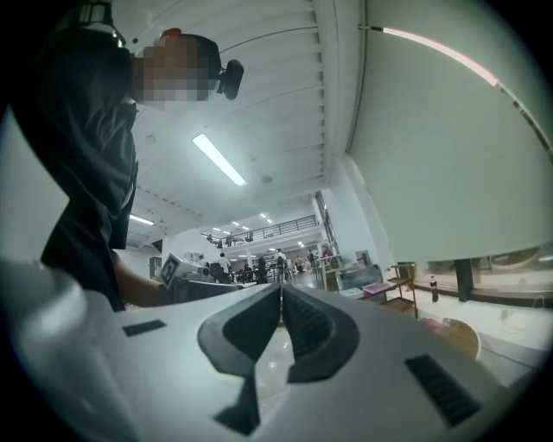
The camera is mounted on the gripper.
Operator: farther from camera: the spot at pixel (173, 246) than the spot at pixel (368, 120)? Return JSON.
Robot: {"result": true}
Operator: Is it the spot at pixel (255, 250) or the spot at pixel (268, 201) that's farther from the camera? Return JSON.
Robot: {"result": "spot at pixel (255, 250)"}
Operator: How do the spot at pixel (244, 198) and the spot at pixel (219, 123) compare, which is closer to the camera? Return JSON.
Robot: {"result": "spot at pixel (219, 123)"}
